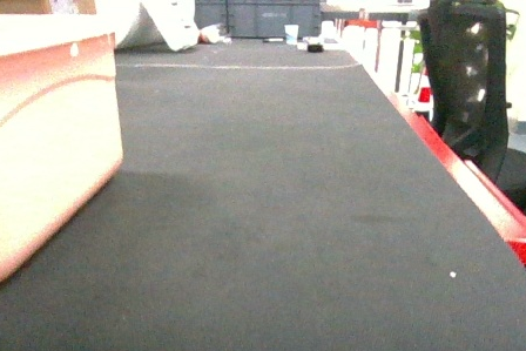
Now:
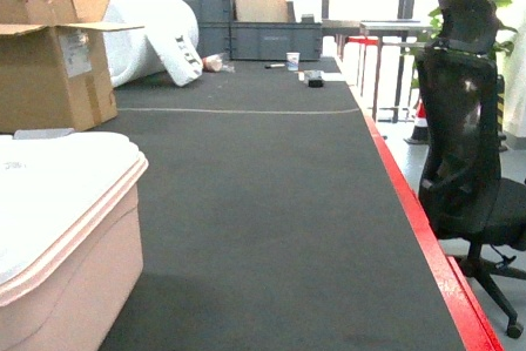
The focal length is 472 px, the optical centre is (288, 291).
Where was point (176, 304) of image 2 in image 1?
[159, 194]
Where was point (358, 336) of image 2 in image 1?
[369, 217]
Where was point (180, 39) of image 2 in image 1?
[175, 3]
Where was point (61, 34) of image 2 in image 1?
out of view
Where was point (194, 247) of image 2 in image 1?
[182, 155]
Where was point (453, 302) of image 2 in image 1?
[475, 193]
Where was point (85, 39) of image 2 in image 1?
out of view
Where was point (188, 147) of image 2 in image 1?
[180, 88]
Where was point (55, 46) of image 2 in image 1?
out of view
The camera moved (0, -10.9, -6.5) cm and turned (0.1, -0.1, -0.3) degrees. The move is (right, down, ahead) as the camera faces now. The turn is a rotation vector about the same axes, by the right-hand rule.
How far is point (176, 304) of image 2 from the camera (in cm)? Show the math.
Match in image 1: (159, 194)
Lens distortion: small
With the camera's turn undone = (159, 194) rotated by (-0.1, 0.1, 0.3) degrees = (160, 194)
Shift in y = 194 - 304 = -110 px
Pixels from centre = 194 - 291 = -97 px
Depth = (focal length · move down - pixels from centre · move ahead) / shift = (472 · (-10.9) - (-97) · (-6.5)) / (-110) = (-5144.8 - 630.5) / (-110) = -5775.3 / (-110) = 52.5 cm
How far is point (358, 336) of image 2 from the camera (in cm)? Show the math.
Match in image 1: (369, 217)
Lens distortion: small
With the camera's turn undone = (369, 217) rotated by (-0.1, 0.1, 0.3) degrees = (370, 218)
Shift in y = 218 - 336 = -118 px
Pixels from centre = 218 - 291 = -73 px
Depth = (focal length · move down - pixels from centre · move ahead) / shift = (472 · (-10.9) - (-73) · (-6.5)) / (-118) = (-5144.8 - 474.5) / (-118) = -5619.3 / (-118) = 47.6 cm
